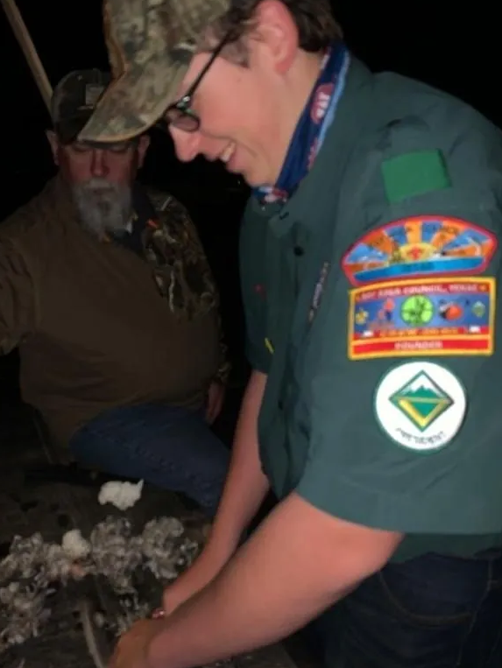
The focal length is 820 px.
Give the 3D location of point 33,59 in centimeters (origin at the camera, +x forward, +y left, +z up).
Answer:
(277, 73, 93)

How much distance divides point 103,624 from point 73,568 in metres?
0.19

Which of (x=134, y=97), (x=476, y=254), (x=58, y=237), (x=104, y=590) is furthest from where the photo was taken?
(x=58, y=237)

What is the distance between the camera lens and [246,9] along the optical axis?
899 mm

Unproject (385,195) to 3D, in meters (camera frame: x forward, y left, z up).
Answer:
(0.84, -0.14, 0.14)

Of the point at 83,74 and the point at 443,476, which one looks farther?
the point at 83,74

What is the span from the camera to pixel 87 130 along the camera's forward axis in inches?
38.6

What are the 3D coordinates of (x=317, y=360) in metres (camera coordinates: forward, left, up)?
(0.87, -0.07, -0.03)

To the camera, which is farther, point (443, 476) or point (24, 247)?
point (24, 247)

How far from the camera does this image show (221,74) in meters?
0.90

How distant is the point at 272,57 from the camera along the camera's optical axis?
2.96 ft

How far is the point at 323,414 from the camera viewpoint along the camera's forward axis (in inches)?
32.8

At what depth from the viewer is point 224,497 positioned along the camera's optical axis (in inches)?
56.8

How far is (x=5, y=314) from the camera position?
7.19 ft

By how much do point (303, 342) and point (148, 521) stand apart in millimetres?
1373

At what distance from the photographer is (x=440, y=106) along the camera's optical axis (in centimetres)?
90

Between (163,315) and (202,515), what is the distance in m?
0.61

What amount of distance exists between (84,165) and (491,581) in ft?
5.68

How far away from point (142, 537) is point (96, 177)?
41.6 inches

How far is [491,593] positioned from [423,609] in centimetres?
10

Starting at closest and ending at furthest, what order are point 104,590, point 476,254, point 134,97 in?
point 476,254 < point 134,97 < point 104,590

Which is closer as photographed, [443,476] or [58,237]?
[443,476]

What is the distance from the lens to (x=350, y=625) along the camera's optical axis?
128cm
